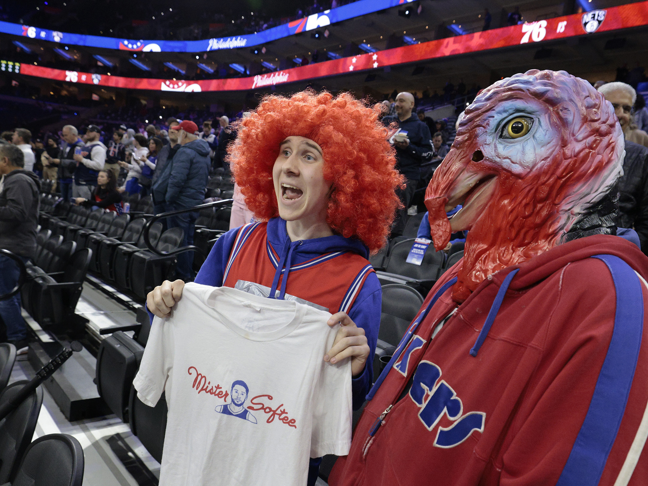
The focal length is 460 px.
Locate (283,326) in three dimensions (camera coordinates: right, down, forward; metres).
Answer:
(-0.10, 0.21, 1.18)

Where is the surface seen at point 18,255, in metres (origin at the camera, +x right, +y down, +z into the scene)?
(-2.77, 0.11, 4.20)

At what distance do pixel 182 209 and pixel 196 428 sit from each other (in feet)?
13.0

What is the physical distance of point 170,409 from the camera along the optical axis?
4.22 ft

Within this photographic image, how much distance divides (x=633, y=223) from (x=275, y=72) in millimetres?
20396

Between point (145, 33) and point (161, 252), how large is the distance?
29.8 m

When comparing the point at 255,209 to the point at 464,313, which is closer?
the point at 464,313

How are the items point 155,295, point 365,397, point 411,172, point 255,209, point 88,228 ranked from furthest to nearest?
point 88,228, point 411,172, point 255,209, point 155,295, point 365,397

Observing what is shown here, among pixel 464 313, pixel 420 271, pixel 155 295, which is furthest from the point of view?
pixel 420 271

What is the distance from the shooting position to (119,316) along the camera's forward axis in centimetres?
471

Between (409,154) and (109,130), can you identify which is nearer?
(409,154)

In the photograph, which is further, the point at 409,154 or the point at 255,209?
the point at 409,154

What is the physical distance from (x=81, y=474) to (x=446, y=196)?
1.34 m

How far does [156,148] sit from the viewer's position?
295 inches

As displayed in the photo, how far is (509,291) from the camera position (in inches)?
28.7

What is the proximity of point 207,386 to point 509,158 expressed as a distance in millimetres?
938

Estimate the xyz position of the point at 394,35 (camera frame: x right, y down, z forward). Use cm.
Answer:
(271, -802, 1767)

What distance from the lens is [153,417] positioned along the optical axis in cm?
222

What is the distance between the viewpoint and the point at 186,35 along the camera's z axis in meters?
27.0

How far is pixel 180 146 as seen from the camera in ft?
15.9

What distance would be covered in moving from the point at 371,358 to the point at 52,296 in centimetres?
376

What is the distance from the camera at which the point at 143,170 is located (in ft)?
25.3

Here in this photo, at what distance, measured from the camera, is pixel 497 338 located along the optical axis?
695 mm
